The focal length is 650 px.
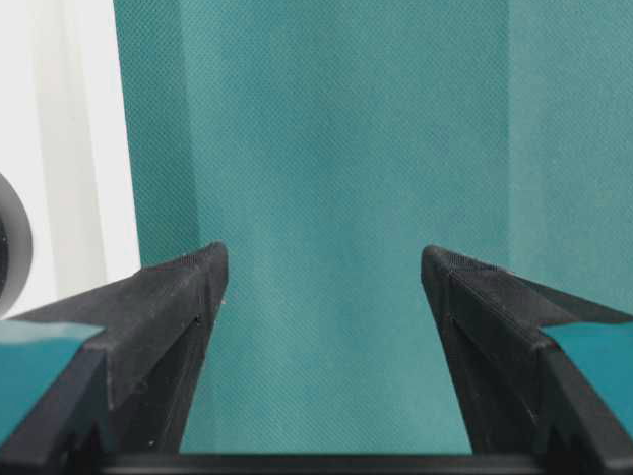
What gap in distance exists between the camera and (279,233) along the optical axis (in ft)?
0.75

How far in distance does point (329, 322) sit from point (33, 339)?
0.14 metres

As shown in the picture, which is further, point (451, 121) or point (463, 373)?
point (451, 121)

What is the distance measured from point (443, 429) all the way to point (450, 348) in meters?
0.10

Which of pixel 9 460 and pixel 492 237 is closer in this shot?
pixel 9 460

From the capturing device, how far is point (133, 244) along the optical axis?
0.19 m

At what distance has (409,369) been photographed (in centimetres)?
23.4

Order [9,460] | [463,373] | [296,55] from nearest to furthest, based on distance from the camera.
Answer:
[9,460] < [463,373] < [296,55]

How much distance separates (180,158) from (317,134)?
0.05 metres

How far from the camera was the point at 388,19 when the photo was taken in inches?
8.66

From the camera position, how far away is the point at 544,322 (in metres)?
0.10

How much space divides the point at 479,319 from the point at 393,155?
109 millimetres

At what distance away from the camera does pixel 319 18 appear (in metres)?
0.22

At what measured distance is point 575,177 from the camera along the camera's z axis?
8.96 inches

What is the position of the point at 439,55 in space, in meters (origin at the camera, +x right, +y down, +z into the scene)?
(0.042, -0.062, 0.222)

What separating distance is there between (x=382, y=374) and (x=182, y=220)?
0.09 m

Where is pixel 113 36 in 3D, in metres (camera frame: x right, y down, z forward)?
(-0.058, -0.057, 0.183)

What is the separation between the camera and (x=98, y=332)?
3.96 inches

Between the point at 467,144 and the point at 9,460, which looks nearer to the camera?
the point at 9,460

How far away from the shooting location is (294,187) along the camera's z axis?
0.741ft

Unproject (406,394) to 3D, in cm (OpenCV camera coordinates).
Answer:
(3.3, 5.7, 23.5)

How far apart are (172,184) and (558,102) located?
0.14m

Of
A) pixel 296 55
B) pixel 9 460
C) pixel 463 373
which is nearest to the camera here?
pixel 9 460
